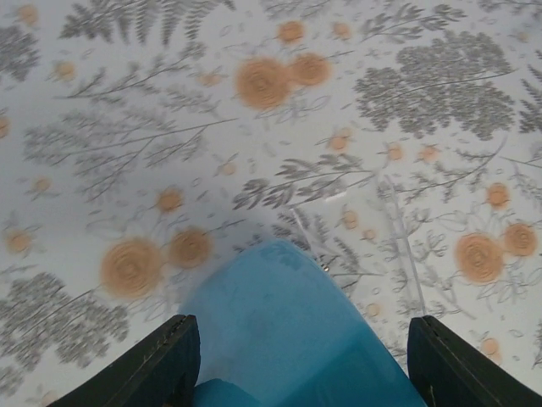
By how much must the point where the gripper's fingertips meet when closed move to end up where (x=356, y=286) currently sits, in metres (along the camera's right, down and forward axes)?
(0.054, 0.026, 0.170)

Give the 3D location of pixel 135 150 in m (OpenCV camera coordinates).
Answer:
(-0.100, -0.039, 0.281)

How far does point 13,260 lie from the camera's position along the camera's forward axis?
25.9 centimetres

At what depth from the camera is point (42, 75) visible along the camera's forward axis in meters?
0.29

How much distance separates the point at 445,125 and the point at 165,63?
236mm

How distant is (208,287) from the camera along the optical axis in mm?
255

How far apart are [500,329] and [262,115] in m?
0.24

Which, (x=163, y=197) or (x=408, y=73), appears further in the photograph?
(x=408, y=73)

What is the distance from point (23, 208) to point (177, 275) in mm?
118

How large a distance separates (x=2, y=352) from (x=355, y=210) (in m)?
0.25

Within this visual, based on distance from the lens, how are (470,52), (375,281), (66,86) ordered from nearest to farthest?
(375,281)
(66,86)
(470,52)

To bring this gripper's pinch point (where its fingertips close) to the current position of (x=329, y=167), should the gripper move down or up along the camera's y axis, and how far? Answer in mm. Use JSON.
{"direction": "up", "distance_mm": 62}

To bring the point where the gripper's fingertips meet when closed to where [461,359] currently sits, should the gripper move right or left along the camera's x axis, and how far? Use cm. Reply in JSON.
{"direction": "right", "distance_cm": 2.7}

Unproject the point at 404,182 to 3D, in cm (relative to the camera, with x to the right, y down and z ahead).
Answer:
(10.7, -1.7, 28.5)

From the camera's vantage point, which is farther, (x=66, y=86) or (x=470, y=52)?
(x=470, y=52)

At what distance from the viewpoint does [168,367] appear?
76 mm

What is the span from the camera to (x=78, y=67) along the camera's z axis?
11.57 inches

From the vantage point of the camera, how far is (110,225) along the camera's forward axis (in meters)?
0.27

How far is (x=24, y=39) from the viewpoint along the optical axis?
297 millimetres

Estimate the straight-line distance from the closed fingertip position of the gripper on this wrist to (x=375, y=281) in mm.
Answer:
186

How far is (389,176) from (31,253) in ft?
0.87

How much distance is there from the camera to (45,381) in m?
0.24

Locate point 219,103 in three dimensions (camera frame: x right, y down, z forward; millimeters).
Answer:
(-40, -79, 293)

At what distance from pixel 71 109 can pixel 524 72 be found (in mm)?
386

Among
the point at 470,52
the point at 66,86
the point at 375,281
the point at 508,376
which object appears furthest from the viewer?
the point at 470,52

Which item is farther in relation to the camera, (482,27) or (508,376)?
(482,27)

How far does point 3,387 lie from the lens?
0.791 ft
